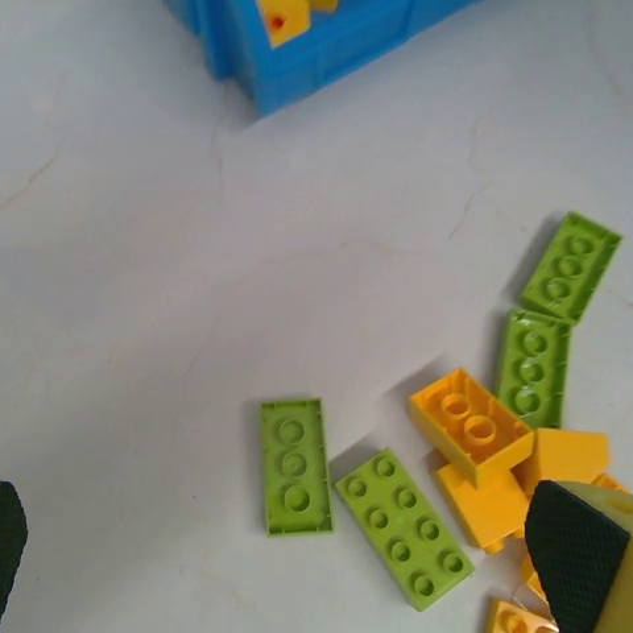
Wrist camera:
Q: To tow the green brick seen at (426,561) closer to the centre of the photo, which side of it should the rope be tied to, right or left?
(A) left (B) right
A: A
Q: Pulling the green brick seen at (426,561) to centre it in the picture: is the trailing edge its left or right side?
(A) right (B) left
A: A
